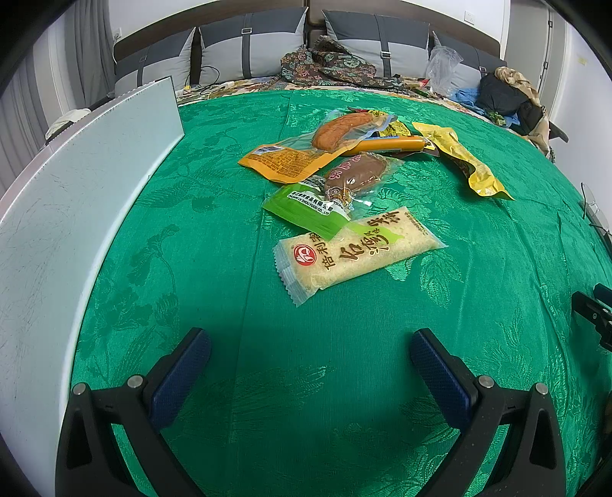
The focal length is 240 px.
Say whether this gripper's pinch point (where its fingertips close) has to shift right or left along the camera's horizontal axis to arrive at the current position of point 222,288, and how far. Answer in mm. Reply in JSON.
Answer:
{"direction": "left", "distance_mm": 49}

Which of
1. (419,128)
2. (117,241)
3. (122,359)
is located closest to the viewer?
(122,359)

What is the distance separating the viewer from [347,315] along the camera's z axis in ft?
0.390

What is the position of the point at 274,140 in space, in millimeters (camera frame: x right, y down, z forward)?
(-38, -136, 235)

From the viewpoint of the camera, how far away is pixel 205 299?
12.4cm

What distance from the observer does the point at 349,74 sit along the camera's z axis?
70.4cm

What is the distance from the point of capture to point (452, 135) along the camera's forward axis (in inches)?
8.94

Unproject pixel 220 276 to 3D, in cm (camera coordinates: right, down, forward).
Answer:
(-5.2, 0.8, 13.3)

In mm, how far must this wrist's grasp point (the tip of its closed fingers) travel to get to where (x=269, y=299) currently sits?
27

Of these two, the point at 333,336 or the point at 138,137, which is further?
the point at 138,137

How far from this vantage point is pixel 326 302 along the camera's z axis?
12.3cm

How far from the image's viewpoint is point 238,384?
9.7cm

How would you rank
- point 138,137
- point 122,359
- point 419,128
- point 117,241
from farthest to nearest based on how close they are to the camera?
1. point 419,128
2. point 138,137
3. point 117,241
4. point 122,359

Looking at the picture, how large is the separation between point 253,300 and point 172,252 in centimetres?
7.3

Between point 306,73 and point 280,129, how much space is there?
2.539 feet

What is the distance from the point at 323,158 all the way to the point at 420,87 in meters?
1.015

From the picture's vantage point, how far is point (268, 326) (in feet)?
0.378

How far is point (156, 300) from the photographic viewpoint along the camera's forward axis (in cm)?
12.2

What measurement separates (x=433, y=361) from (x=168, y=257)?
0.165 m

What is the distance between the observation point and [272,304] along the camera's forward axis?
0.122 meters

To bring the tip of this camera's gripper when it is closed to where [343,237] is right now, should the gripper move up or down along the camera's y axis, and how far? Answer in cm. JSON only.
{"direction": "up", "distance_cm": 4.9}

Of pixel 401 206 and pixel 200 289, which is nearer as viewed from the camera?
pixel 200 289

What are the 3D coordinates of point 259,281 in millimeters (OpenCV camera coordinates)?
(-28, 11, 130)

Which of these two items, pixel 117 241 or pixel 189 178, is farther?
pixel 189 178

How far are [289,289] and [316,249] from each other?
0.087 feet

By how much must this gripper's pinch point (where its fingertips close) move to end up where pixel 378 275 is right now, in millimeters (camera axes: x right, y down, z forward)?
(41, -28, 3)

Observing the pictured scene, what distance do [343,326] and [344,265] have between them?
0.032 metres
